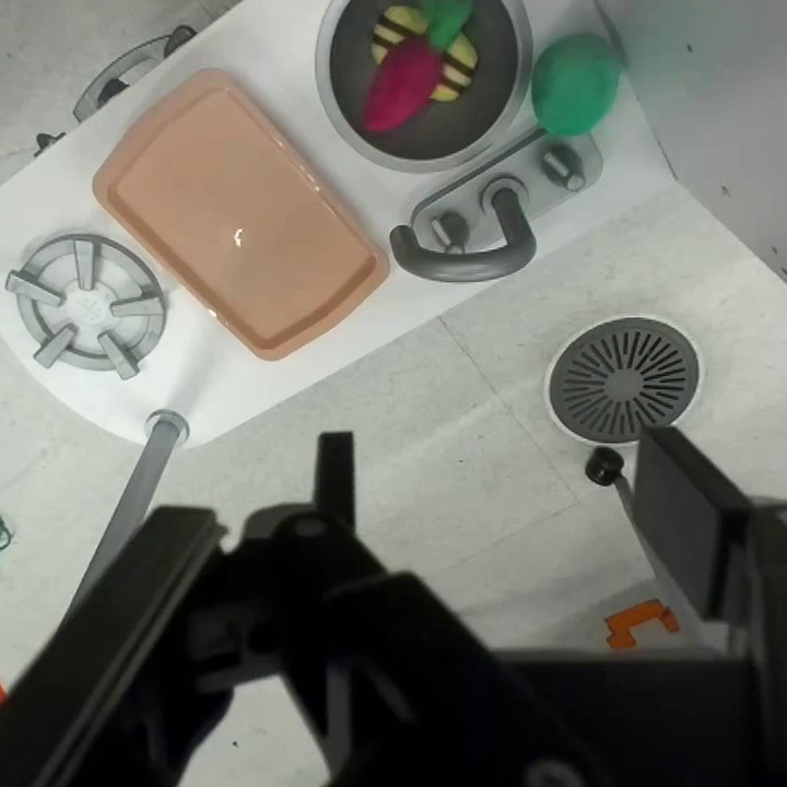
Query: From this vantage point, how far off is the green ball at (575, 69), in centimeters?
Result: 56.1 centimeters
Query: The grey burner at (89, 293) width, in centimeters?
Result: 13.6 centimeters
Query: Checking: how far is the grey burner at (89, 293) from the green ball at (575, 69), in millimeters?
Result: 444 millimeters
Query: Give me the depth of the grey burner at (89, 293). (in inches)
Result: 28.2 inches
